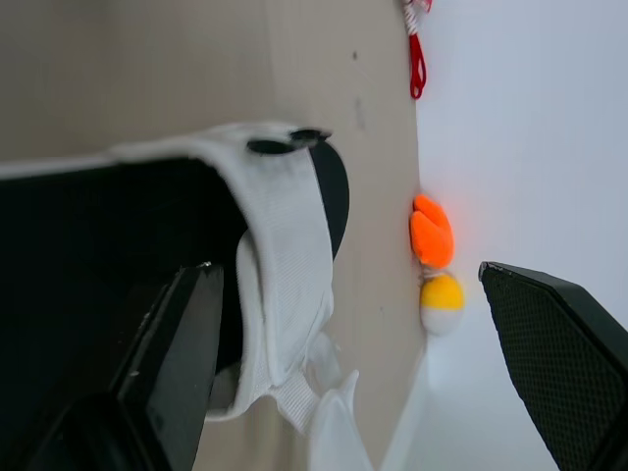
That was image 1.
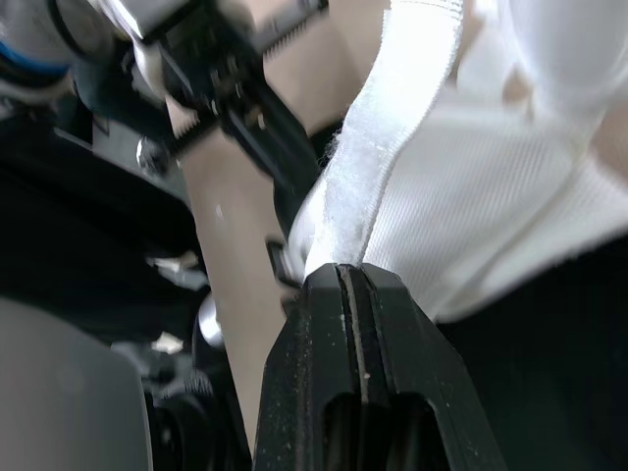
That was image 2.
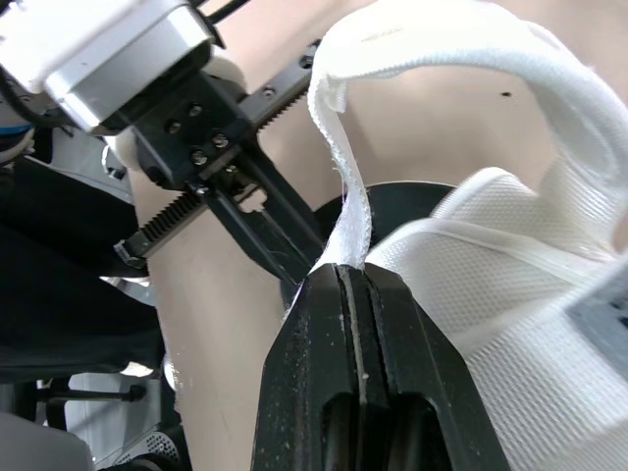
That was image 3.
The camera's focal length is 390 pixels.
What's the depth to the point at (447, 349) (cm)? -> About 6.4 cm
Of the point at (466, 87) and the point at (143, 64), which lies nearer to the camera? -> The point at (143, 64)
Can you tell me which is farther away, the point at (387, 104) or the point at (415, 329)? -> The point at (387, 104)
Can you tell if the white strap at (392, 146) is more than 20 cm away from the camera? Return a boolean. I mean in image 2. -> False
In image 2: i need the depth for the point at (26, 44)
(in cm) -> About 22.8 cm
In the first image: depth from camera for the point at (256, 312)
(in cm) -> About 12.9 cm
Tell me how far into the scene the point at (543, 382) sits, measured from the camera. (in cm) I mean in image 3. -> About 8.6 cm
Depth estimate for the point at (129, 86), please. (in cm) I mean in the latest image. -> About 9.4 cm
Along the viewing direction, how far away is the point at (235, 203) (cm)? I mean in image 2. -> About 27.3 cm
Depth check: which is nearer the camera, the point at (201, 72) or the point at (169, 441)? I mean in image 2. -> The point at (201, 72)
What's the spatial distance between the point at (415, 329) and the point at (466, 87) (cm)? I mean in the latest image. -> About 15.7 cm
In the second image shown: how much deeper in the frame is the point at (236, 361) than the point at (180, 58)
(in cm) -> About 6.1 cm
